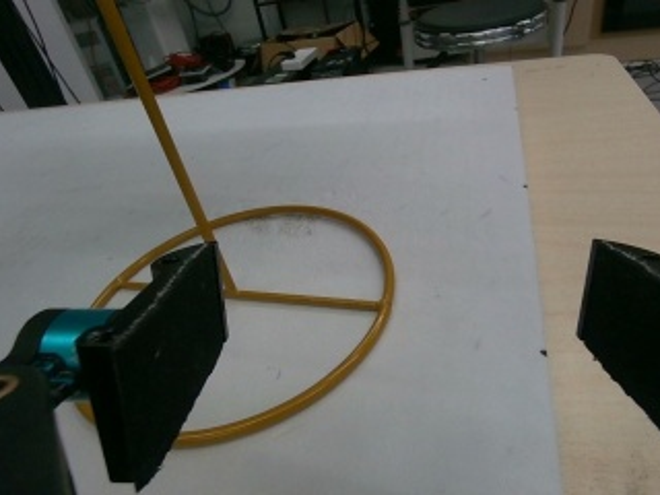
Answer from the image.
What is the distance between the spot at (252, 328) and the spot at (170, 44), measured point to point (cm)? Around 318.4 cm, point to point.
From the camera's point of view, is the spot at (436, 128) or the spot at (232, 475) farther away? The spot at (436, 128) is further.
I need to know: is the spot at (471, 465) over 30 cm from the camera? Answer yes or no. No
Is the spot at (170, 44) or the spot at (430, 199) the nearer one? Should be the spot at (430, 199).
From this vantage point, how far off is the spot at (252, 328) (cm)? The spot at (252, 328) sits about 21.1 cm away.
